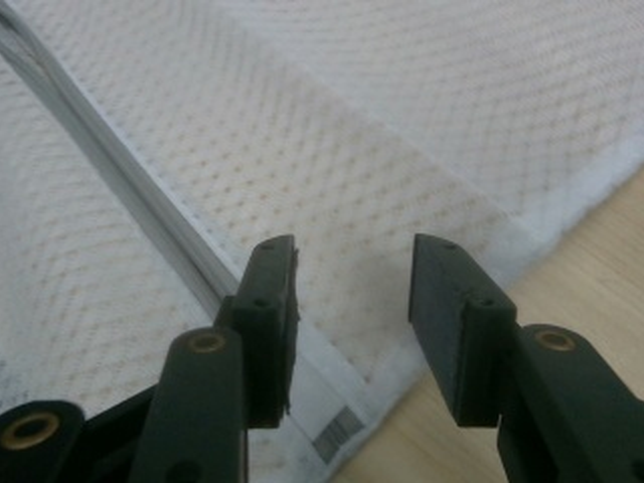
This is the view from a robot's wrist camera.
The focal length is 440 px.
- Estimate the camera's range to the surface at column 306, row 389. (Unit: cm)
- 12.8cm
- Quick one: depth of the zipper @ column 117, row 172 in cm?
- 17.5cm
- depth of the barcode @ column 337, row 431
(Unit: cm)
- 12.2cm
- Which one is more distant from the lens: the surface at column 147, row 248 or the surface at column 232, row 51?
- The surface at column 232, row 51
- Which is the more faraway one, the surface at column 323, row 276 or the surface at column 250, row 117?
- The surface at column 250, row 117
